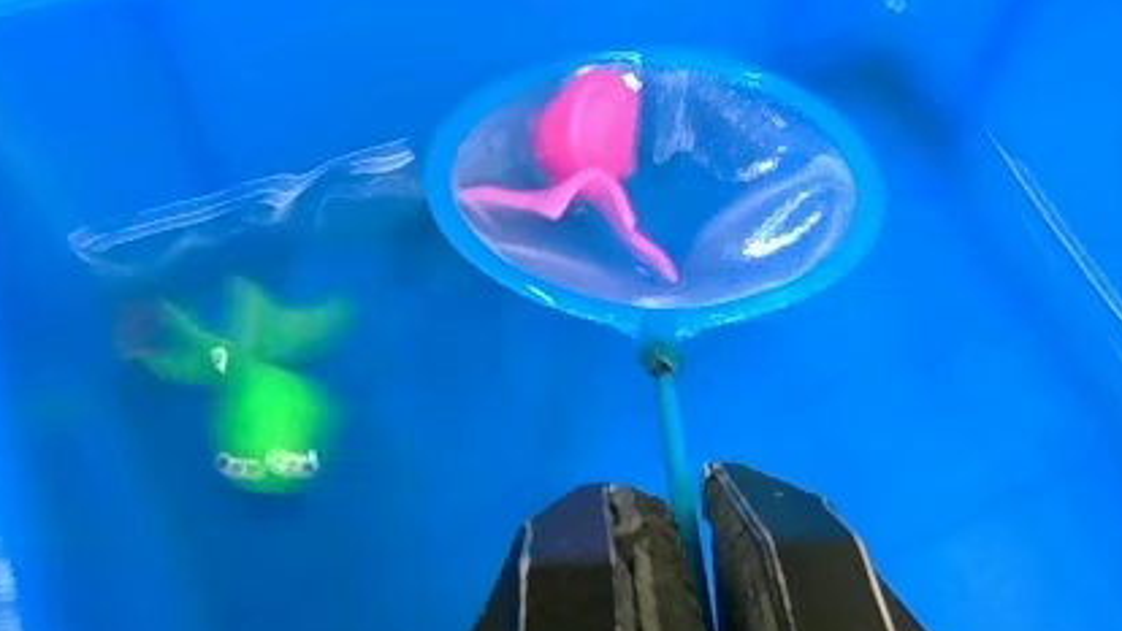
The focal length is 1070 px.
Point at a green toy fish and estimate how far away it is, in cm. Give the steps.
Pixel: (277, 418)
Endpoints: (129, 355), (337, 406)
Span in the image = sqrt((337 - 129)**2 + (406 - 355)**2) = 214 px
Actual span ~ 3.8 cm
Depth = focal length * actual span / span in the image = 1070 * 3.8 / 214 = 19.0 cm
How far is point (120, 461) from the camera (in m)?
0.173
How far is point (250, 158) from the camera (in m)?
0.190
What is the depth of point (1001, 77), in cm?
20.1
